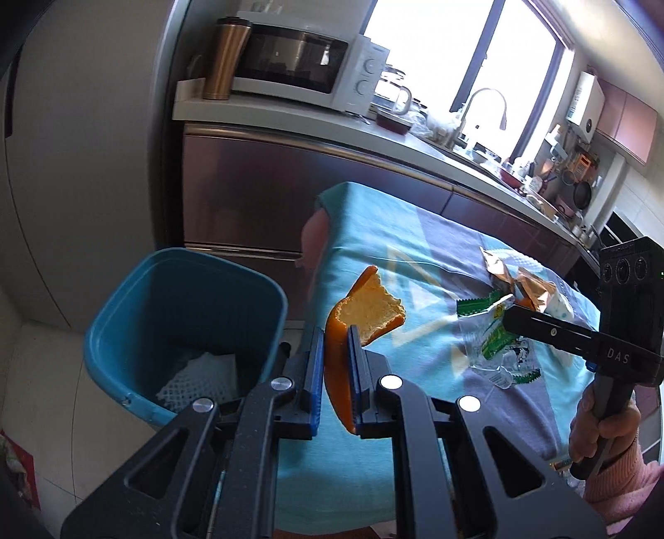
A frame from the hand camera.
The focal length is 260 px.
The surface at (x=266, y=262) is farther from the camera than the surface at (x=335, y=387) by 24 inches.
The 3D distance between the surface at (x=421, y=237) and the surface at (x=349, y=463) comes to 13 inches.
The picture puts the surface at (x=349, y=463) at a depth of 5 inches.
